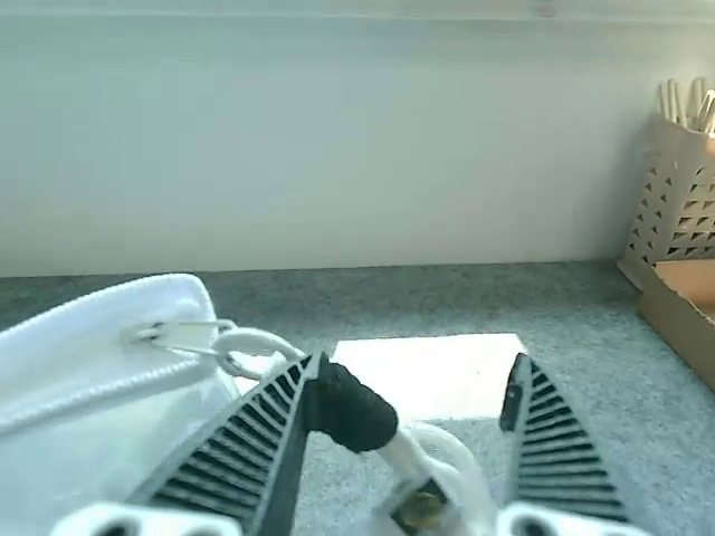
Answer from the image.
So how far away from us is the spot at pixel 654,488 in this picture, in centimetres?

approximately 30.9 cm

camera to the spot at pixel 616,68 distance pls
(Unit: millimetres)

approximately 447 mm

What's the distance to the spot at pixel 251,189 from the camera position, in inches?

approximately 18.8 in

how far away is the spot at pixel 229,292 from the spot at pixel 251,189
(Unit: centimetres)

approximately 10.1 cm

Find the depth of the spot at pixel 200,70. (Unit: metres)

approximately 0.420 m

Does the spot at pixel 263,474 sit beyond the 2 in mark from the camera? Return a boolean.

true

